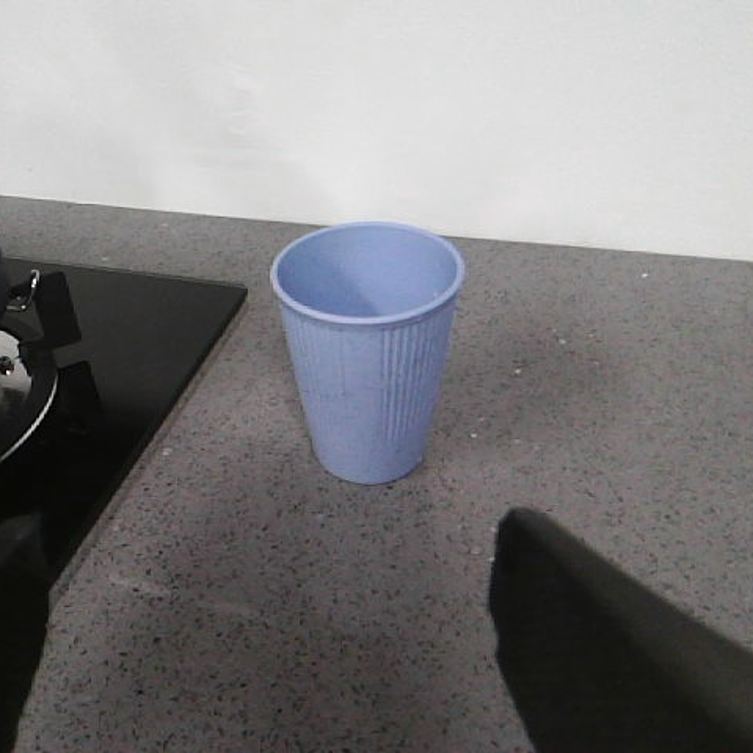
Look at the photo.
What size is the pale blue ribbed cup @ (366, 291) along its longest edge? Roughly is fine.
12 cm
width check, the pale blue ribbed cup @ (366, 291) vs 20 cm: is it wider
no
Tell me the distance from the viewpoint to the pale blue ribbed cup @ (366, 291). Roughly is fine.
37 cm
